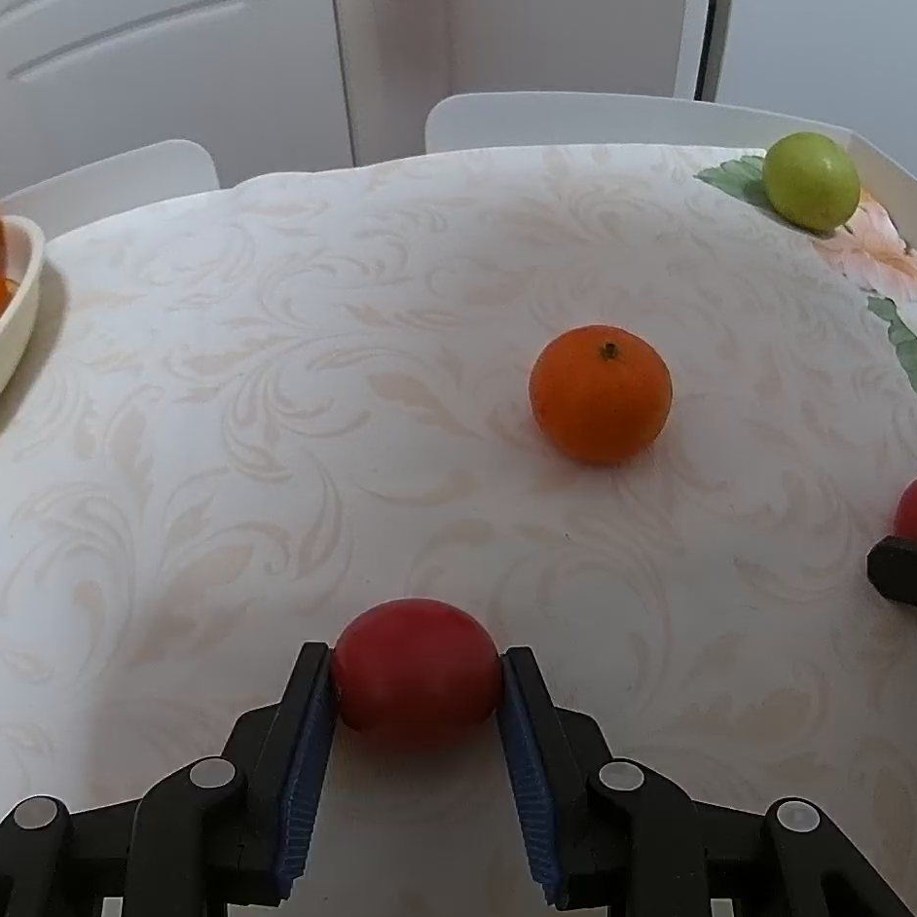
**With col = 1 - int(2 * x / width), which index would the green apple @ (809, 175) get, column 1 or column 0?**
column 0

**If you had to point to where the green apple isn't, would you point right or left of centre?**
left

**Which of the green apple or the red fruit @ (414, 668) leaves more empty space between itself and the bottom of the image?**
the green apple

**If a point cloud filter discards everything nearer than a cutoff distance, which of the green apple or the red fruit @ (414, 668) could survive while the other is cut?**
the green apple

